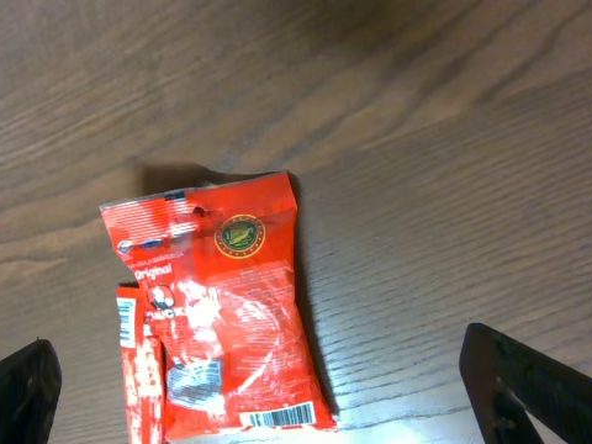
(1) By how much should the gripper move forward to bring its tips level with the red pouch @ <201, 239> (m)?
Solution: 0.134 m.
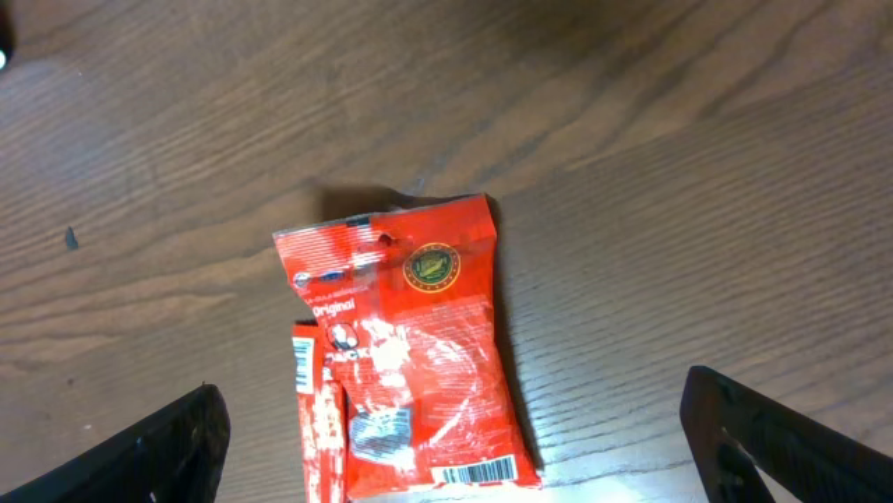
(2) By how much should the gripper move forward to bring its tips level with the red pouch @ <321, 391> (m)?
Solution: 0.138 m.
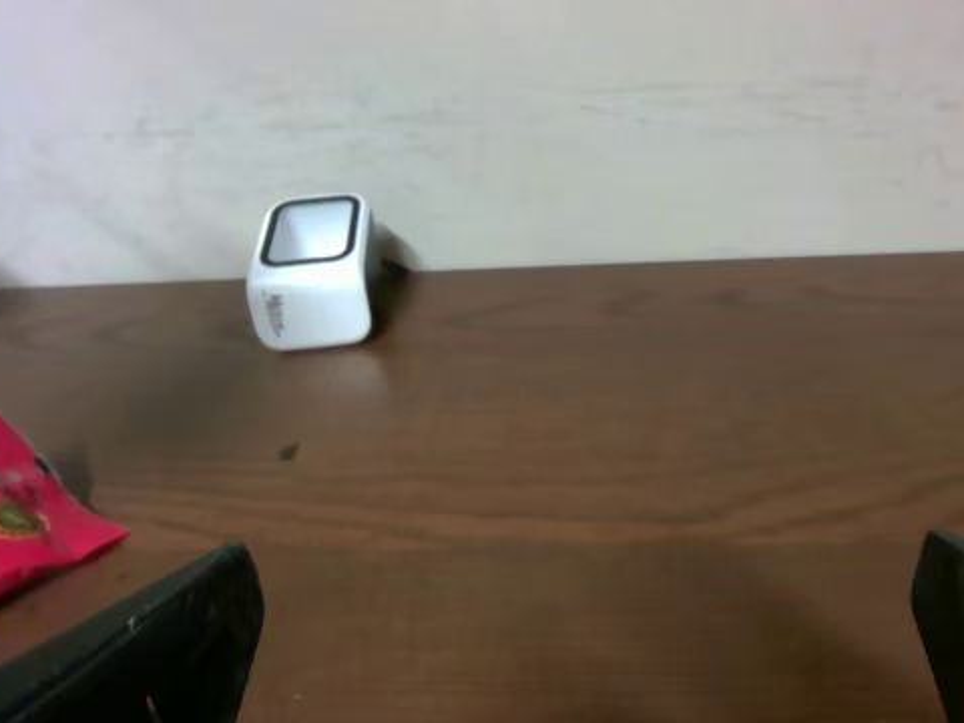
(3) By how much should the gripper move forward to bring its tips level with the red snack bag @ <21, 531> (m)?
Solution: 0.176 m.
